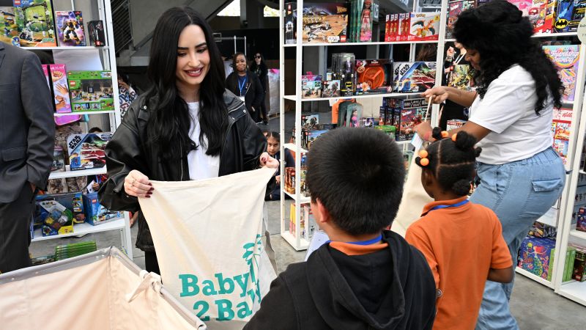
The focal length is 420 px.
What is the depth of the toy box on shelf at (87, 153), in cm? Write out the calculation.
Edge pixels: (67, 139), (110, 139)
Physical size ≈ 31.1 cm
Size in pixels = 110 − 67 = 43 px
Distance = focal length × physical size / size in pixels = 420 × 31.1 / 43 = 303.8 cm
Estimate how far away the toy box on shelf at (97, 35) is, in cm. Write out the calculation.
Edge pixels: (95, 20), (97, 46)
Physical size ≈ 19.0 cm
Size in pixels = √((97 − 95)² + (46 − 20)²) = 26 px
Distance = focal length × physical size / size in pixels = 420 × 19.0 / 26 = 306.9 cm
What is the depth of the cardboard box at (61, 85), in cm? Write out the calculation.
Edge pixels: (56, 63), (63, 113)
Physical size ≈ 34.1 cm
Size in pixels = √((63 − 56)² + (113 − 63)²) = 50 px
Distance = focal length × physical size / size in pixels = 420 × 34.1 / 50 = 286.4 cm
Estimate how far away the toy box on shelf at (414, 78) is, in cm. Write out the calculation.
Edge pixels: (392, 77), (435, 77)
Physical size ≈ 39.1 cm
Size in pixels = 435 − 392 = 43 px
Distance = focal length × physical size / size in pixels = 420 × 39.1 / 43 = 381.9 cm
